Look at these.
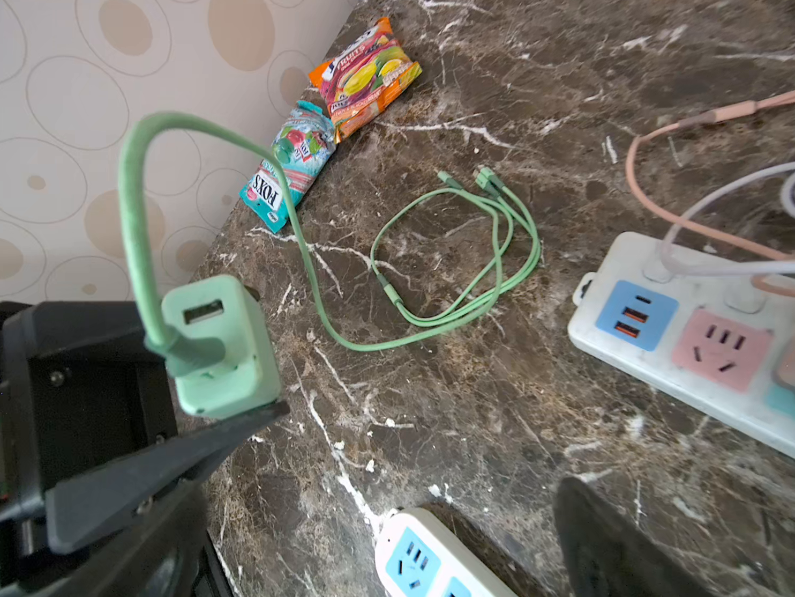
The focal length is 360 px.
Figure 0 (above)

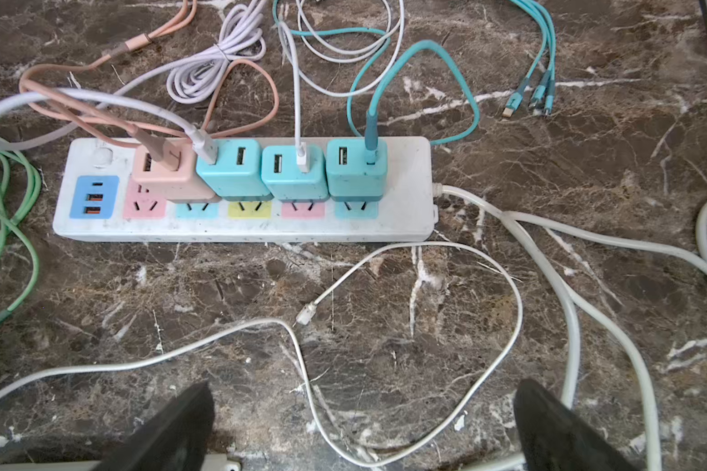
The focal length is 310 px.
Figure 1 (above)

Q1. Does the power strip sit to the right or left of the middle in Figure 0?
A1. right

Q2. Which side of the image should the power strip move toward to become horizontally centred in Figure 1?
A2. right

